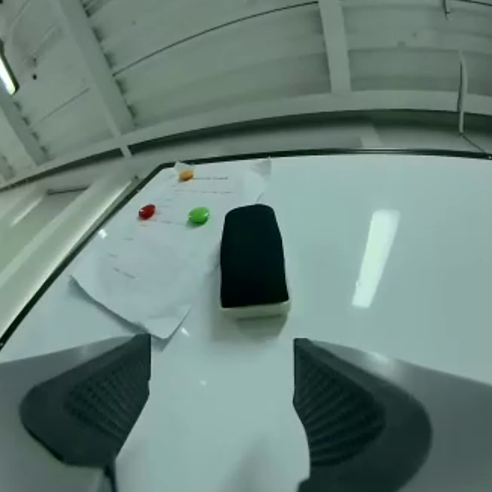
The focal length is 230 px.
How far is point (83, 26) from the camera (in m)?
1.316
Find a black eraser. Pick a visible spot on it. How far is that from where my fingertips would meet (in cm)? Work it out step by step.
Where the fingertips would meet: pixel (203, 330), depth ≈ 10.7 cm
Black eraser: pixel (251, 260), depth ≈ 17.9 cm
Forward = object depth − fingertip depth = 17.9 − 10.7 = 7.2 cm
Right of the fingertips ≈ 3.4 cm
Down from the fingertips ≈ -2.3 cm
Straight-line distance = √(forward² + right² + down²) = √(7.2² + 3.4² + (-2.3)²) = 8.3 cm
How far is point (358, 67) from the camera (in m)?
1.039
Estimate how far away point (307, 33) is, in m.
1.026
